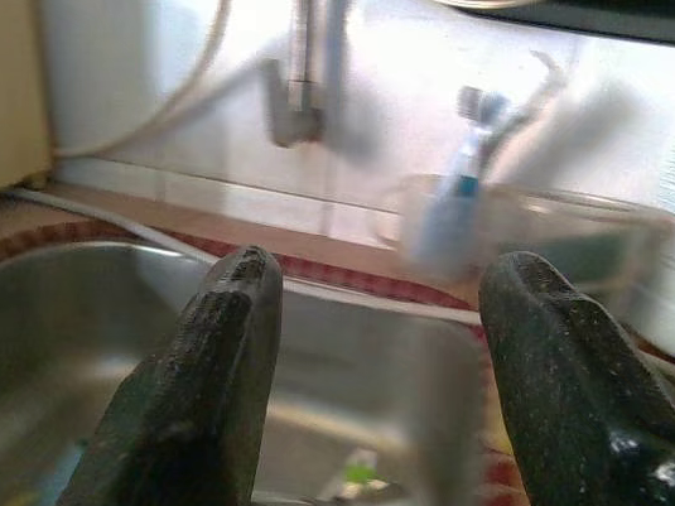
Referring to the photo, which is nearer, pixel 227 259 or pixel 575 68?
pixel 227 259

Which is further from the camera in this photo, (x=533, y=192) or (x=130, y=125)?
(x=130, y=125)

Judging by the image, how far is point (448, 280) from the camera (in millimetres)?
418

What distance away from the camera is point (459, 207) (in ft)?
1.292

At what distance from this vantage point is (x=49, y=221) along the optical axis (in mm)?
462

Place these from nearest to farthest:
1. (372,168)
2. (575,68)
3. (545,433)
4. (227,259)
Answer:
1. (545,433)
2. (227,259)
3. (575,68)
4. (372,168)

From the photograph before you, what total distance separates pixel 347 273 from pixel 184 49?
262 mm

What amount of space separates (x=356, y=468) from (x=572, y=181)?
11.85 inches

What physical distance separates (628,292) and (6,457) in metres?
0.487

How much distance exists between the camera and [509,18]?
391mm

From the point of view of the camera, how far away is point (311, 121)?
43.3 centimetres

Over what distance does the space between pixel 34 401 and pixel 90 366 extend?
0.172ft

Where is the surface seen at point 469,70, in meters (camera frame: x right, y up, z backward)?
(0.109, 0.151, -0.416)

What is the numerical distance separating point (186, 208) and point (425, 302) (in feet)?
0.911

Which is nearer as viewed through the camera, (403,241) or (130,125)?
(403,241)

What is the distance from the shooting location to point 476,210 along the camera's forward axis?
1.283 feet

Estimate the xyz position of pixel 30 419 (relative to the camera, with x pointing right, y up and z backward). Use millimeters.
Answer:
(-263, -143, -436)

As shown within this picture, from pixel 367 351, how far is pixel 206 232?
0.191 meters

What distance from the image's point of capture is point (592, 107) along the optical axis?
40.2 cm

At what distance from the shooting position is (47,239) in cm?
44.3

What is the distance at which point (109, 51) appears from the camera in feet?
1.629

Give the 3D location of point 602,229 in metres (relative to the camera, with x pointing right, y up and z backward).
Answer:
(0.174, 0.016, -0.333)

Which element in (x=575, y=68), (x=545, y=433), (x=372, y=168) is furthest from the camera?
(x=372, y=168)
